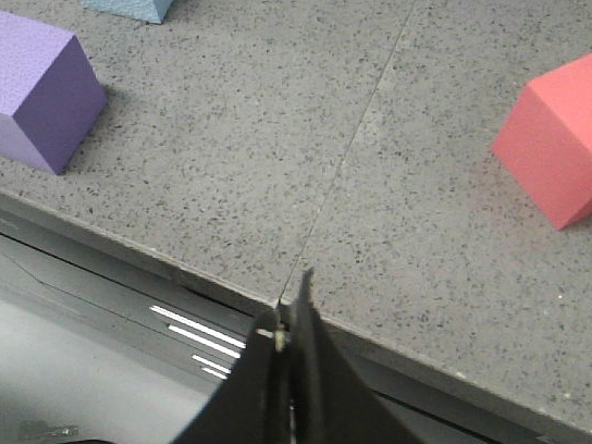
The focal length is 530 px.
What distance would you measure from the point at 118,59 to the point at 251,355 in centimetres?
31.5

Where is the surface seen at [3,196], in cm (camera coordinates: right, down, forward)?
(-17.4, -1.5, 31.6)

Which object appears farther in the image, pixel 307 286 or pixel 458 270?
pixel 458 270

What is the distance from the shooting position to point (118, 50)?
1.178ft

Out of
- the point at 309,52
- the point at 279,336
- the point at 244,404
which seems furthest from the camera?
the point at 309,52

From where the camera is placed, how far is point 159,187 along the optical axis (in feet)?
1.03

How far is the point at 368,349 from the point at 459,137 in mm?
140

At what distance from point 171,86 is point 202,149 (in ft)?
0.18

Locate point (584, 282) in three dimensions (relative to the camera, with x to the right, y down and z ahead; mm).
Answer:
(152, 32, 290)

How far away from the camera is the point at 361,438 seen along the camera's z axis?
0.07 m

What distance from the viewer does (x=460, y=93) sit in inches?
13.55

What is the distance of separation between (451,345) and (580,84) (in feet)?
0.48

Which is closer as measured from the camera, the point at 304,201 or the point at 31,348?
the point at 304,201

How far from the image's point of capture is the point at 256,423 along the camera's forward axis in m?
0.07

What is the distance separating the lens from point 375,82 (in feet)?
1.14

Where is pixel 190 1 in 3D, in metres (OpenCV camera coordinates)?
(-0.075, -0.158, 0.379)

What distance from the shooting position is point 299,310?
0.368ft

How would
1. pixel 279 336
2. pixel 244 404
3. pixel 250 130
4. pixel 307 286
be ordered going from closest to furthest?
pixel 244 404
pixel 279 336
pixel 307 286
pixel 250 130

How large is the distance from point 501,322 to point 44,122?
0.26 m

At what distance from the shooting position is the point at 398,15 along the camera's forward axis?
1.224ft

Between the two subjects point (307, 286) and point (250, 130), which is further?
point (250, 130)

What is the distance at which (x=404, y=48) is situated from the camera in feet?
1.18

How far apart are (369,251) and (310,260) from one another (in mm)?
33
